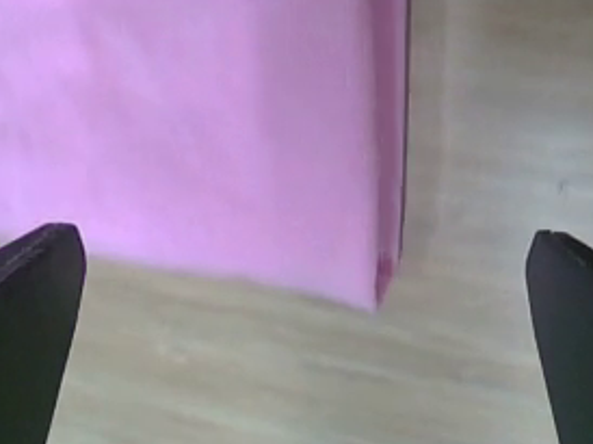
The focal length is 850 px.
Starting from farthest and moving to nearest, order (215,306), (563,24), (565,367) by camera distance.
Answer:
(215,306)
(563,24)
(565,367)

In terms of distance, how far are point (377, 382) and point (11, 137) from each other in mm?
133

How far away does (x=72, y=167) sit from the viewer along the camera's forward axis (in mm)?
249

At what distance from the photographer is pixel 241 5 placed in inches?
8.37

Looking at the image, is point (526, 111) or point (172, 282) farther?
point (172, 282)

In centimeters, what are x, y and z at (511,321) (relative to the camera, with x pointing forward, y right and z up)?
(23.8, 6.0, -2.7)

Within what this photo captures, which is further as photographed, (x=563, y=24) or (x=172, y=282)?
(x=172, y=282)

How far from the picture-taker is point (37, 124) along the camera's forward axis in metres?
0.250

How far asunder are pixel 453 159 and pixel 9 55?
0.435 feet

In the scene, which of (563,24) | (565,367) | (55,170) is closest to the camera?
(565,367)

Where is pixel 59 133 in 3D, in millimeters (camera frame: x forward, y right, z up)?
(247, -69, 26)

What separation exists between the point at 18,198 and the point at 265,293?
8.1 centimetres

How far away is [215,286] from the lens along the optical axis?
273mm

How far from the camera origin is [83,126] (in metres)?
0.243

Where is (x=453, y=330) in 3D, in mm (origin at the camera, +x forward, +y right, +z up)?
(246, 45, -31)

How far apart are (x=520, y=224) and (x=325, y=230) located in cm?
5.2

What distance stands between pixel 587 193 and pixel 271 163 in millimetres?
81

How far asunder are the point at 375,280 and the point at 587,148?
0.064m

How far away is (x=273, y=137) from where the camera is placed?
0.218m

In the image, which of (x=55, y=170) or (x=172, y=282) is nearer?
(x=55, y=170)

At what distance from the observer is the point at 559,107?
0.677ft

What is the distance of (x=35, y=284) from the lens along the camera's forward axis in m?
0.127

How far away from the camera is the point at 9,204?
0.262m
